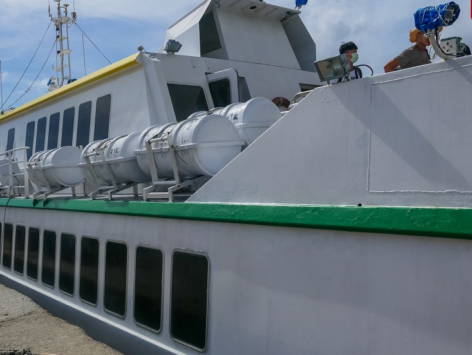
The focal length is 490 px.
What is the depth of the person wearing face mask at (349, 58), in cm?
402.7
